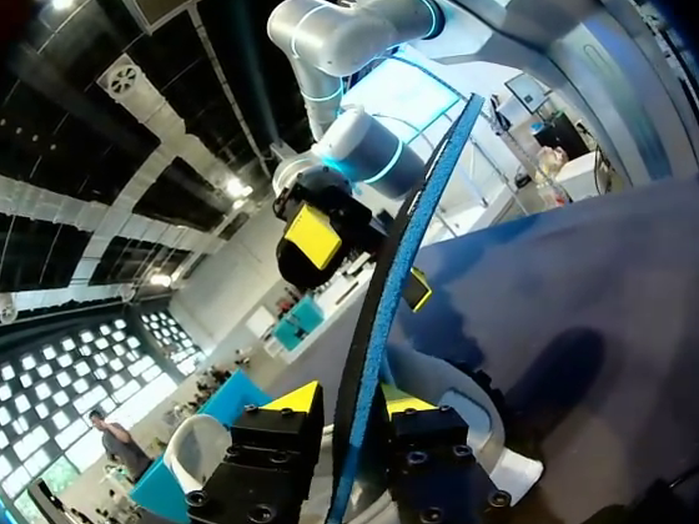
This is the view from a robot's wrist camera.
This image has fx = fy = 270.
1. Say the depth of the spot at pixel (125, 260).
5303 millimeters
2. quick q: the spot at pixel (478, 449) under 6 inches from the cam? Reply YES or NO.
YES
